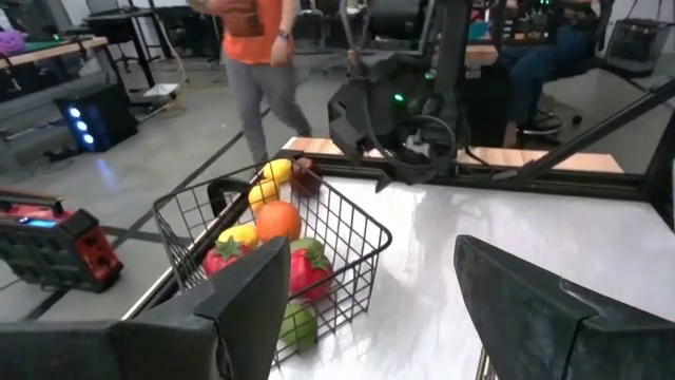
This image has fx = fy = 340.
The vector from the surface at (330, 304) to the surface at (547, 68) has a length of 2.15 m.
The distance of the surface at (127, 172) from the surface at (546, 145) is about 3.26 m.
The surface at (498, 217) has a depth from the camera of 0.59 m.
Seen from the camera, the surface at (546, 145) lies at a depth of 2.52 m.
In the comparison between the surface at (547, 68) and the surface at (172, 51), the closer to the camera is the surface at (547, 68).
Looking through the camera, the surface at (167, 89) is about 4.26 m away.
